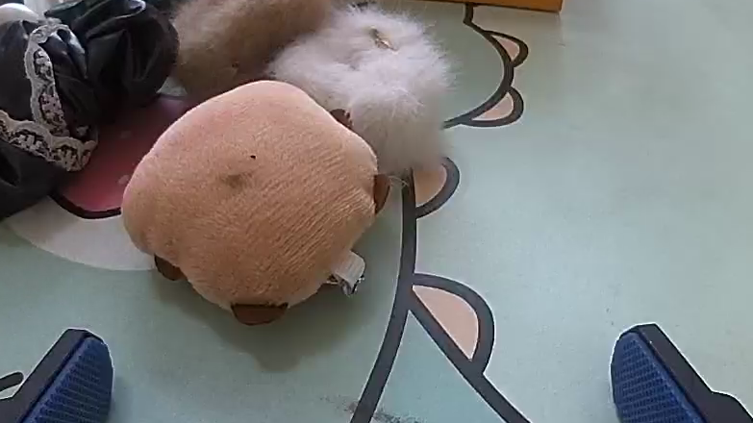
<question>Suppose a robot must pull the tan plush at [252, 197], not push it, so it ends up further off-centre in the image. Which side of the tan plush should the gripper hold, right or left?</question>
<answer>left</answer>
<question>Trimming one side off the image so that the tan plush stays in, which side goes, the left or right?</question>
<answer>right</answer>
